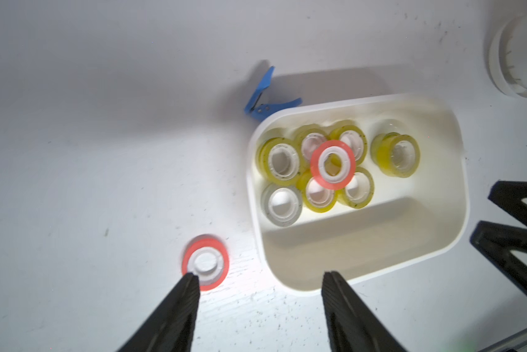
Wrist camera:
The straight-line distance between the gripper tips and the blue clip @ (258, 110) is 17.2 centimeters.
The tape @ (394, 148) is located 24.5 centimeters from the end effector's fingertips.
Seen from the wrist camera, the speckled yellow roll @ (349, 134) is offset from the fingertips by 10.8 centimeters to the right.
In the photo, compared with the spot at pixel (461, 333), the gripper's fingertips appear higher.
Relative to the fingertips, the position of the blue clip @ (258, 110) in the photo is higher.
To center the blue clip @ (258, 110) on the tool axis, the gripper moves 0.5 centimeters to the left and 3.1 centimeters up.
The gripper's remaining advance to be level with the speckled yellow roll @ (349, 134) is 18.4 centimeters.
